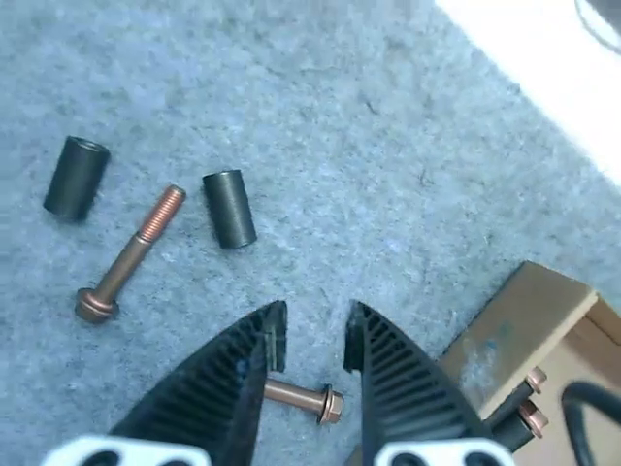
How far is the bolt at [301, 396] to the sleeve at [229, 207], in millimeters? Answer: 102 millimeters.
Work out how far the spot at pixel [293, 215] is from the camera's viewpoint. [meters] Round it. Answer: 0.21 meters.
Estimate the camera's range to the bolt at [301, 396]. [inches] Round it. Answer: 9 inches.
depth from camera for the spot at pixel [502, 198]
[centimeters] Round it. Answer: 22 centimeters.
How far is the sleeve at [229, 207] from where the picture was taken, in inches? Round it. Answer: 8 inches.
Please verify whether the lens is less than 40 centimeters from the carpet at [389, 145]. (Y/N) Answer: Y.
